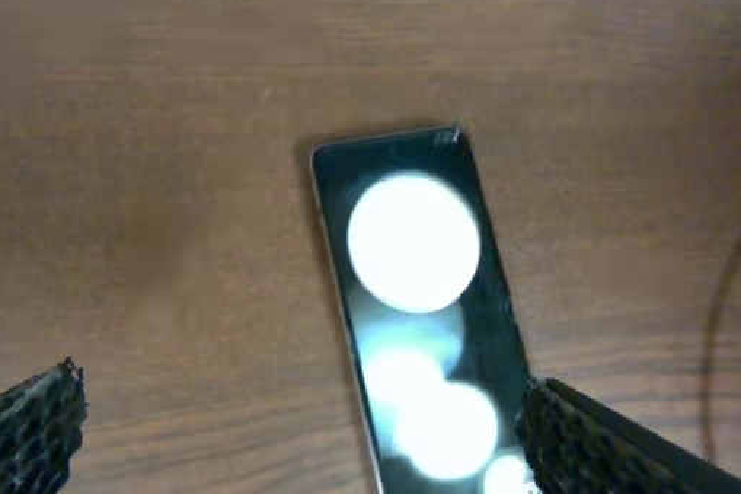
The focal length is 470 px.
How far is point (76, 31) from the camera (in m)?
0.200
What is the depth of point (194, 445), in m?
0.173
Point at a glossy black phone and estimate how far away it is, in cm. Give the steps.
Location: (421, 305)
Opposite edges: (346, 334), (510, 299)
Size in pixels = √((510 - 346)² + (334 - 299)²) = 168 px
Physical size ≈ 7.0 cm
Distance = focal length · physical size / size in pixels = 470 · 7.0 / 168 = 19.6 cm
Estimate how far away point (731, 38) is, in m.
0.251
